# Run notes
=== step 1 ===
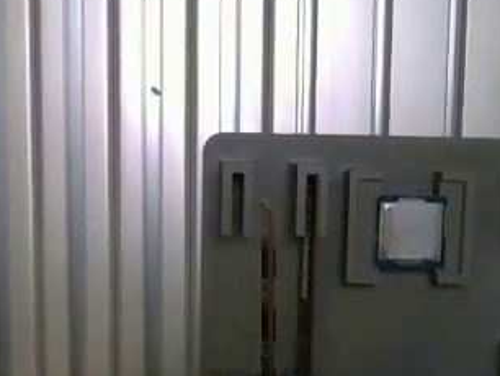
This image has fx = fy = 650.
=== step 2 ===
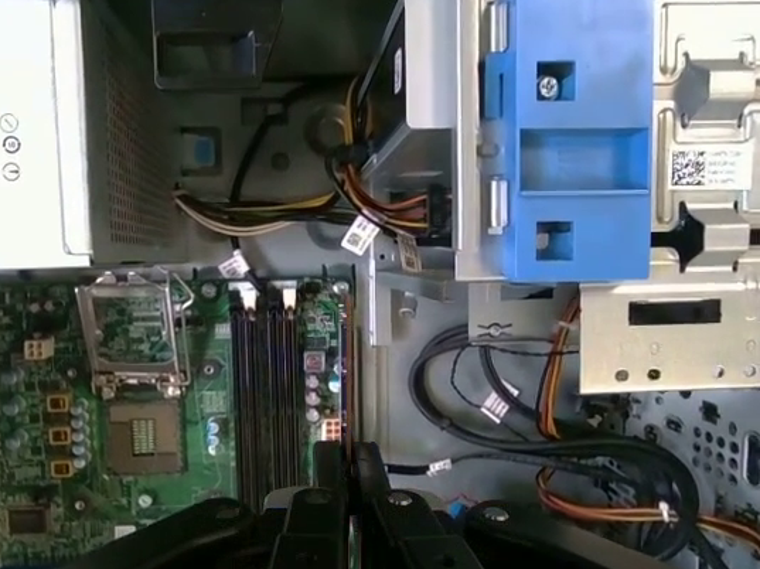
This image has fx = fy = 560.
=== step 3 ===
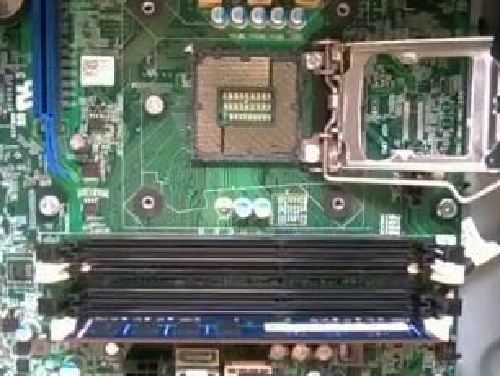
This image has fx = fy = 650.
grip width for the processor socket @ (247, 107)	4.0 centimetres
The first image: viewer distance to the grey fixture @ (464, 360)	34.4 centimetres
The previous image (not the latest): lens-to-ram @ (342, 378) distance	30.5 centimetres
